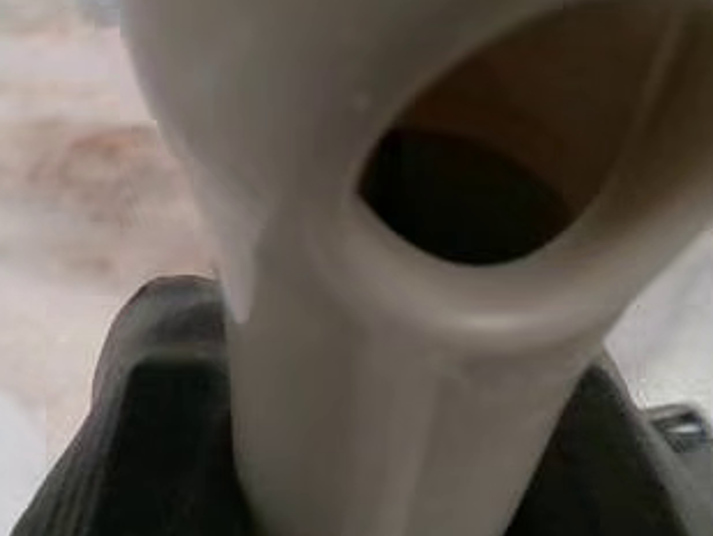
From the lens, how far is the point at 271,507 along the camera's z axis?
0.064 m

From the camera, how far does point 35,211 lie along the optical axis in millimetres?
696

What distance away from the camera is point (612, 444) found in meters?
0.070

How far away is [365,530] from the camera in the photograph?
6.2 centimetres

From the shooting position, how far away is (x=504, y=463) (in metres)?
0.061

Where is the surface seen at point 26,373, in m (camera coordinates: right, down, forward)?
(-0.251, 0.080, 0.698)

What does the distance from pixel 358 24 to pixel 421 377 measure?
0.066 ft

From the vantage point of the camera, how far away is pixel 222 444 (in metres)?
0.065

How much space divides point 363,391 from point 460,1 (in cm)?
2.2

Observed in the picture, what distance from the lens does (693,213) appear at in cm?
6.3

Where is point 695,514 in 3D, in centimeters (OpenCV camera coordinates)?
(2.3, 1.7, 6.6)

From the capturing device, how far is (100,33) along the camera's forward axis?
690mm

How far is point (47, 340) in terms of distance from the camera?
695mm

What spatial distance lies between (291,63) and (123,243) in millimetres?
657

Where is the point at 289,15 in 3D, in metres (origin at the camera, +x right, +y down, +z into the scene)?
(-0.004, -0.014, 0.052)
